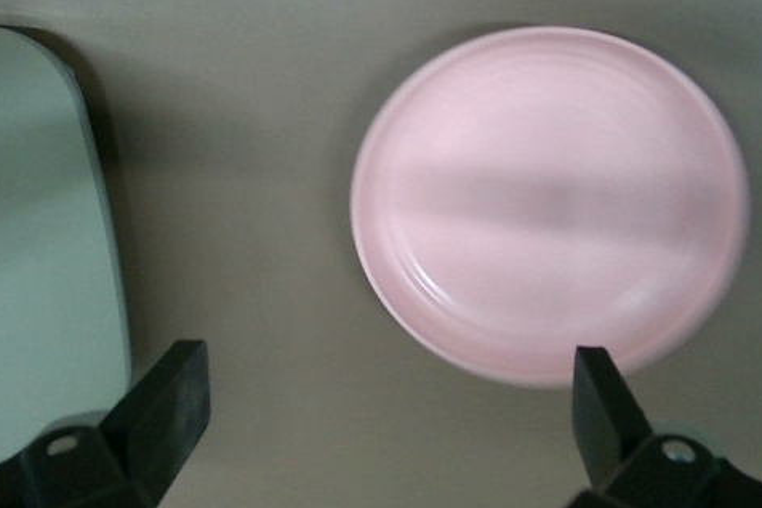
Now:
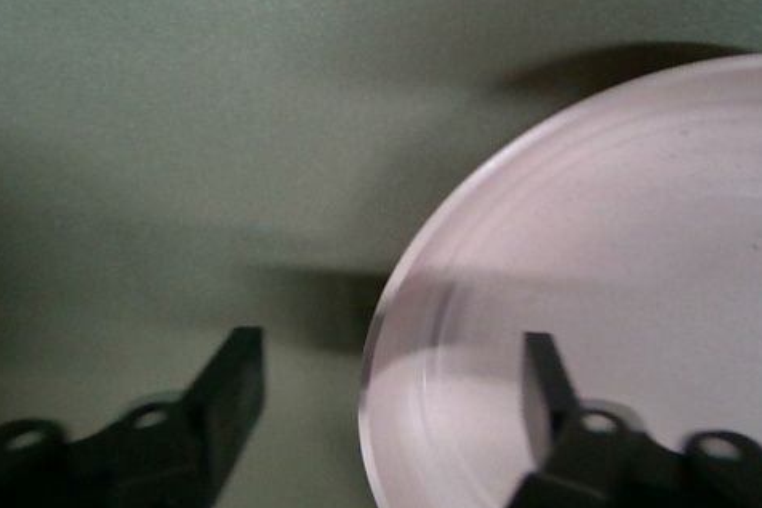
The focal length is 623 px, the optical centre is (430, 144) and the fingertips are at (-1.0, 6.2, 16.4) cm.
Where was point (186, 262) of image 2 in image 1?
[260, 141]
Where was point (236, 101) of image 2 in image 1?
[290, 52]
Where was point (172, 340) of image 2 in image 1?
[251, 186]
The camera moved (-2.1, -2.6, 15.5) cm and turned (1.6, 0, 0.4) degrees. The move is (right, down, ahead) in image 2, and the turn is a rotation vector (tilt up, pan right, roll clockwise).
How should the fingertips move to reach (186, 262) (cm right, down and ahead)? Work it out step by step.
Match in image 1: (260, 141)
Lens distortion: small
Corrected for the turn = (260, 141) rotated by (-1.6, 0, -0.4) degrees = (260, 160)
Shift in y = 160 - 262 = -102 px
Pixels from centre = 160 - 144 = 16 px
Depth = (focal length * move down - pixels from centre * move ahead) / shift = (623 * (-2.6) - 16 * 15.5) / (-102) = (-1619.8 - 248) / (-102) = -1867.8 / (-102) = 18.3 cm
Right of the camera = (x - centre x) * depth / focal length = (186 - 430) * 18.3 / 623 = -7.2 cm
Down from the camera = (y - centre y) * depth / focal length = (262 - 144) * 18.3 / 623 = 3.5 cm
Offset = (right, down, depth) - fingertips = (-7.2, 3.5, 18.3) - (-1.0, 6.2, 16.4) = (-6.2, -2.7, 1.9) cm
Between the fingers? no
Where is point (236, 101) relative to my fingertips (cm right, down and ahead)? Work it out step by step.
Match in image 1: (290, 52)
Lens distortion: small
Corrected for the turn = (290, 52) rotated by (-1.6, 0, -0.4) degrees = (290, 71)
Shift in x = 290 - 236 = 54 px
Pixels from centre = 290 - 430 = -140 px
Depth = (focal length * move right - pixels from centre * move ahead) / shift = (623 * (-2.1) - (-140) * 15.5) / 54 = (-1308.3 - (-2170)) / 54 = 861.7 / 54 = 16.0 cm
Right of the camera = (x - centre x) * depth / focal length = (236 - 430) * 16.0 / 623 = -5.0 cm
Down from the camera = (y - centre y) * depth / focal length = (101 - 144) * 16.0 / 623 = -1.1 cm
Offset = (right, down, depth) - fingertips = (-5.0, -1.1, 16.0) - (-1.0, 6.2, 16.4) = (-4.0, -7.3, -0.4) cm
Between the fingers? no
